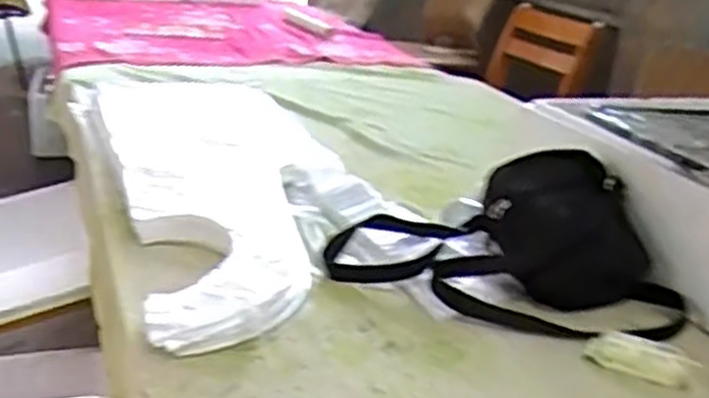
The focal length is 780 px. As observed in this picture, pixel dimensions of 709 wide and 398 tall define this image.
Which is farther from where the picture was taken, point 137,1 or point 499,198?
point 137,1

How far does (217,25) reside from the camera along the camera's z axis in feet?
7.264

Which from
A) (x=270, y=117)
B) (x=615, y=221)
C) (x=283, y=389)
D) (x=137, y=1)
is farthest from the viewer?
(x=137, y=1)

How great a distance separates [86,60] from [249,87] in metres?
0.531

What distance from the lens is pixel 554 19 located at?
92.85 inches

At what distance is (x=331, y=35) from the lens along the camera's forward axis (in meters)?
2.095

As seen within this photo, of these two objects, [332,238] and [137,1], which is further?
[137,1]

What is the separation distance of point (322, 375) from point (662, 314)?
0.372m

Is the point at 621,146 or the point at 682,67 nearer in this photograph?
the point at 621,146

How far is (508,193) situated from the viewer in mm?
933

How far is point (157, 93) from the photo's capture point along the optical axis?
1.498 m

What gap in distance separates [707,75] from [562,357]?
1333 millimetres

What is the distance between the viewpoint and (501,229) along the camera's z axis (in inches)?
35.74

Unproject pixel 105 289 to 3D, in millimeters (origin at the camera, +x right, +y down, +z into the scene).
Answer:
(-332, 121, 1041)

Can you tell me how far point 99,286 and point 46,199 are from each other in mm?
809

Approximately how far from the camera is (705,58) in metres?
1.843

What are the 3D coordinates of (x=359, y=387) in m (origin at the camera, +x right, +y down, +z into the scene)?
(0.004, 0.169, 0.702)

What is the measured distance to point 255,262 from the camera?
2.770 ft

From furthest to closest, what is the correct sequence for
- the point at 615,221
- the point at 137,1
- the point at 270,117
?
the point at 137,1, the point at 270,117, the point at 615,221

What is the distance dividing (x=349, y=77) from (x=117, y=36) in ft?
2.519

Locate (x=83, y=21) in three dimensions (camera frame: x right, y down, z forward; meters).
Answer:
(-0.732, -0.479, 2.112)

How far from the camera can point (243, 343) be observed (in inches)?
29.41

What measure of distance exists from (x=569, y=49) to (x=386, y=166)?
130.6 cm
